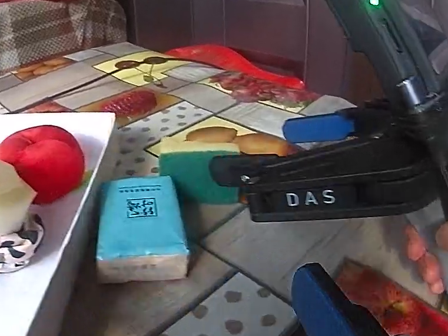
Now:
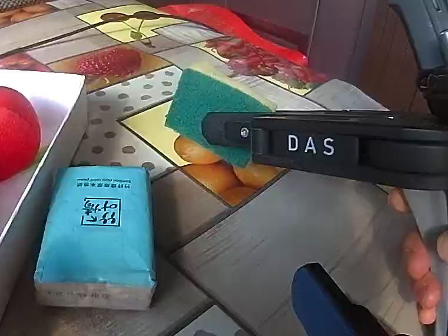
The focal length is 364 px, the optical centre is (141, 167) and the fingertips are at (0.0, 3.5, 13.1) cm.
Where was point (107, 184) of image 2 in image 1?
[143, 189]
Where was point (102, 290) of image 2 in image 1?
[150, 262]
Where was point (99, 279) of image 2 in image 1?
[146, 252]
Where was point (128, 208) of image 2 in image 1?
[161, 204]
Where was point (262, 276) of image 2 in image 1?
[275, 248]
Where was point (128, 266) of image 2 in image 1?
[167, 241]
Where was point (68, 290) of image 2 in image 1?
[123, 264]
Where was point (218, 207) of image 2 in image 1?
[234, 204]
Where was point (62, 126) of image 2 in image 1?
[103, 152]
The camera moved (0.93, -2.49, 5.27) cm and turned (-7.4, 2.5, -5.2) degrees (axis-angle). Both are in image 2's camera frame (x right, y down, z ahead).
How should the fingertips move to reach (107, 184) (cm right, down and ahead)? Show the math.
In image 1: (143, 189)
Lens distortion: small
With the camera's turn undone = (143, 189) rotated by (7.4, -2.5, 5.2) degrees = (127, 141)
Shift in y = 141 - 184 = -43 px
Pixels from centre = 141 - 167 = -26 px
Depth = (focal length · move down - pixels from centre · move ahead) / shift = (364 · (-2.49) - (-26) · 5.27) / (-43) = (-906.36 - (-137.02)) / (-43) = -769.34 / (-43) = 17.9 cm
Right of the camera = (x - centre x) · depth / focal length = (107 - 141) · 17.9 / 364 = -1.7 cm
Down from the camera = (y - centre y) · depth / focal length = (184 - 167) · 17.9 / 364 = 0.8 cm
Offset = (right, down, depth) - fingertips = (-1.7, 0.8, 17.9) - (0.0, 3.5, 13.1) = (-1.7, -2.7, 4.8) cm
Between the fingers? no
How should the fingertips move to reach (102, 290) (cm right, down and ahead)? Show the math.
In image 1: (150, 262)
Lens distortion: small
With the camera's turn undone = (150, 262) rotated by (7.4, -2.5, 5.2) degrees = (128, 213)
Shift in y = 213 - 290 = -77 px
Pixels from centre = 213 - 167 = 46 px
Depth = (focal length · move down - pixels from centre · move ahead) / shift = (364 · (-2.49) - 46 · 5.27) / (-77) = (-906.36 - 242.42) / (-77) = -1148.78 / (-77) = 14.9 cm
Right of the camera ≈ -1.7 cm
Down from the camera ≈ 5.3 cm
Offset = (right, down, depth) - fingertips = (-1.7, 5.3, 14.9) - (0.0, 3.5, 13.1) = (-1.7, 1.8, 1.8) cm
Between the fingers? no
